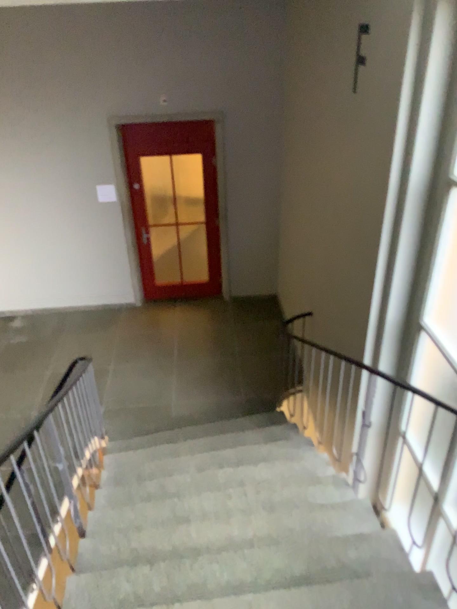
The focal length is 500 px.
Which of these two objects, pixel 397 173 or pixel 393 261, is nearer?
pixel 397 173

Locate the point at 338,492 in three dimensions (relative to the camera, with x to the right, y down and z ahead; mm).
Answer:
(660, 1162, 2971)

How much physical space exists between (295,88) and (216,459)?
11.8 feet

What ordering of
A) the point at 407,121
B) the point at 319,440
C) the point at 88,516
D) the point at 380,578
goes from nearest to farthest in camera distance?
1. the point at 380,578
2. the point at 407,121
3. the point at 88,516
4. the point at 319,440

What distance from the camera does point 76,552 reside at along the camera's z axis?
258cm

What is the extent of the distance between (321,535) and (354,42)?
293 cm

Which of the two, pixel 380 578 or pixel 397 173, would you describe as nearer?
pixel 380 578

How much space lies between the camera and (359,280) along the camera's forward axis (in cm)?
346

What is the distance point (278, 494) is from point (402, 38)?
8.47 feet

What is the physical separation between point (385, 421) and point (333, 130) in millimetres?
2149

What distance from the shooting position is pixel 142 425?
456cm

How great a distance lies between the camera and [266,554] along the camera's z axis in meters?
2.42

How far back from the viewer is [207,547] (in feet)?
8.23

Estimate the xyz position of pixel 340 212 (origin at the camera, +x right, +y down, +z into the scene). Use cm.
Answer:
(84, -64, 372)

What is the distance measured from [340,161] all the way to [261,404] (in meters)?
2.43

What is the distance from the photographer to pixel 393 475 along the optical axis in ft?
10.9

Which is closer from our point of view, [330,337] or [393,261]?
[393,261]

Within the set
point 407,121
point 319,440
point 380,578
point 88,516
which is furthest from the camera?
point 319,440

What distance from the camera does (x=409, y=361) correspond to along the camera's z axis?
312 centimetres

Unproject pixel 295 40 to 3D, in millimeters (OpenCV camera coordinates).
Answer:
(662, -2521, 4871)

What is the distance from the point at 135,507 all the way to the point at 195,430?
1.38m

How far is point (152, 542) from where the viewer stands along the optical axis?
2598 millimetres

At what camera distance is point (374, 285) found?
307 cm
